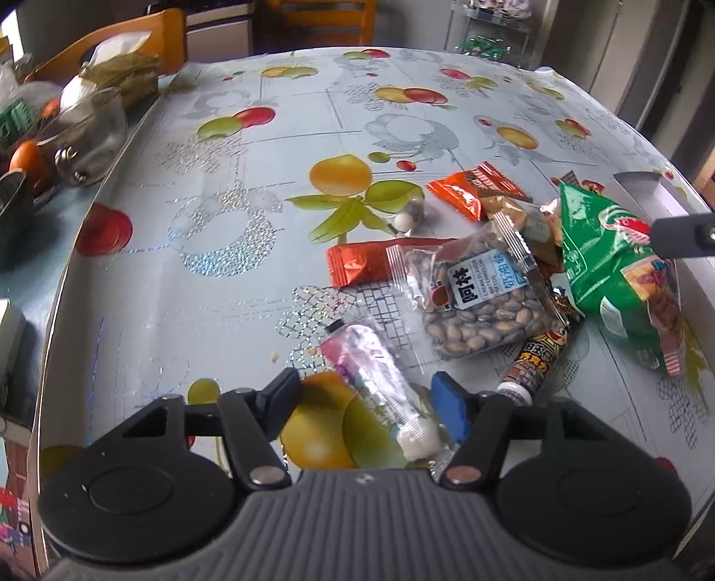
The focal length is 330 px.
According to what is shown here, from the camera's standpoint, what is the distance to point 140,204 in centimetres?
22.3

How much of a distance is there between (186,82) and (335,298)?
18.49 inches

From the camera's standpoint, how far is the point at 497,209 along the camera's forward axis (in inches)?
8.53

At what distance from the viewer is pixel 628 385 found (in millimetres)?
171

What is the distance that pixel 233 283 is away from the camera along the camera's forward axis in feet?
0.639

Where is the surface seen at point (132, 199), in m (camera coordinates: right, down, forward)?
(-0.196, -0.083, 0.223)

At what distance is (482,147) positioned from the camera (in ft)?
1.027

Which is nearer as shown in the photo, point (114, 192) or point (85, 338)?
point (85, 338)

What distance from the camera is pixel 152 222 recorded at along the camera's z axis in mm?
215

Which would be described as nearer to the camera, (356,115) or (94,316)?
(94,316)

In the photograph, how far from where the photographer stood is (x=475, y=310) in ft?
0.564

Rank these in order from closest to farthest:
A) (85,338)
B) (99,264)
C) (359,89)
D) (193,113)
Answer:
1. (85,338)
2. (99,264)
3. (193,113)
4. (359,89)

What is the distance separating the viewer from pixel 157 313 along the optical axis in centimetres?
17.6

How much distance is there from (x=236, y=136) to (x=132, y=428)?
1.015ft

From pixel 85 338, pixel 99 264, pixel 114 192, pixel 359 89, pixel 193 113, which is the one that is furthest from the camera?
pixel 359 89

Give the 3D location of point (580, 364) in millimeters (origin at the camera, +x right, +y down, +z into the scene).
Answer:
(143, 44, 179)

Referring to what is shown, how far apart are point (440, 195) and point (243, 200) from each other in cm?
15.4

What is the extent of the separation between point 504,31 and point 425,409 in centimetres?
161.6

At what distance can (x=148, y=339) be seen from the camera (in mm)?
165

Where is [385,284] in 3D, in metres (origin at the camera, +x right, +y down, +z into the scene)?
(0.014, -0.008, 0.203)

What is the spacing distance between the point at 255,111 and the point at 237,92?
0.082 meters

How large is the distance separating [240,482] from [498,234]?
189 millimetres
